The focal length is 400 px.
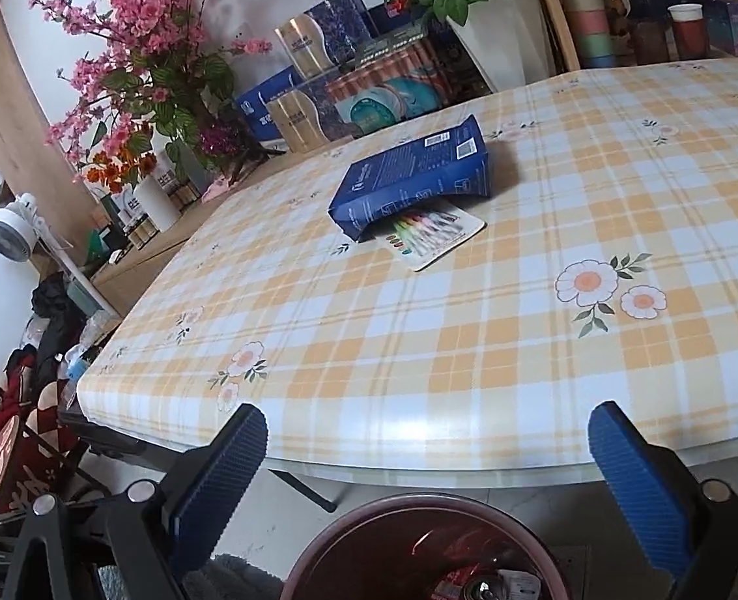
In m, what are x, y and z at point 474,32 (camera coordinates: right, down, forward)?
(0.155, -0.436, 0.530)

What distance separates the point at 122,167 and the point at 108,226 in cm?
52.7

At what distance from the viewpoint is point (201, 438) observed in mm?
305

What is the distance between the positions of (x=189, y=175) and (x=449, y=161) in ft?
4.149

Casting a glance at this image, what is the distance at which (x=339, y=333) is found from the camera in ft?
0.953

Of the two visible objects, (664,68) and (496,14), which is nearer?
(664,68)

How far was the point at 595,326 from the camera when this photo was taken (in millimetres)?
186

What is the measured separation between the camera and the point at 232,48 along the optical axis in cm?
93.5

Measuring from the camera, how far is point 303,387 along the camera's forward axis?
10.41 inches

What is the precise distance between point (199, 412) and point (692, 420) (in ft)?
1.132

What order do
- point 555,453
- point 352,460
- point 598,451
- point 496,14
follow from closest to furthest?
point 598,451, point 555,453, point 352,460, point 496,14

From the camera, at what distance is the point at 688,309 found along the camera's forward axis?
0.523 ft

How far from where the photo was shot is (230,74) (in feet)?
3.476

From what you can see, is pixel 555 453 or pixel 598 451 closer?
pixel 598 451

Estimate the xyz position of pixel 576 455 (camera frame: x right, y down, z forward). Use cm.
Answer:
(9.3, 7.3, 15.7)

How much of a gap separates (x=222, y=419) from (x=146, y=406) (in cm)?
14.6

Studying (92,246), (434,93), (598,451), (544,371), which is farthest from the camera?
(92,246)

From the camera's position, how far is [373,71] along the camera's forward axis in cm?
62.5

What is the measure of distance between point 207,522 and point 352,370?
7.04 inches

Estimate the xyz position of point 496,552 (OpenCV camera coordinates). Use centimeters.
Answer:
(14.0, 30.2, 39.0)

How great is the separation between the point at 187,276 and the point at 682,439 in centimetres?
63.8

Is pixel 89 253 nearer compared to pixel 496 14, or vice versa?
pixel 496 14

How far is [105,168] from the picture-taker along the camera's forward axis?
1094 millimetres
